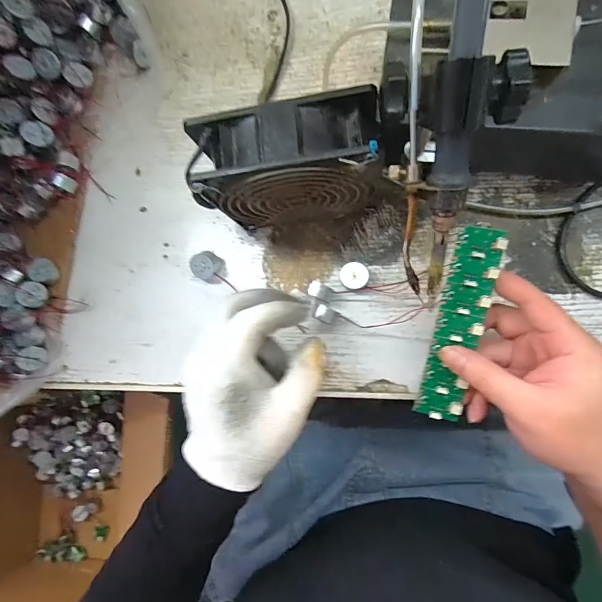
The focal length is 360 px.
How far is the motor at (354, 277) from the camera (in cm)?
31.5
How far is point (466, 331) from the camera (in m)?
0.253
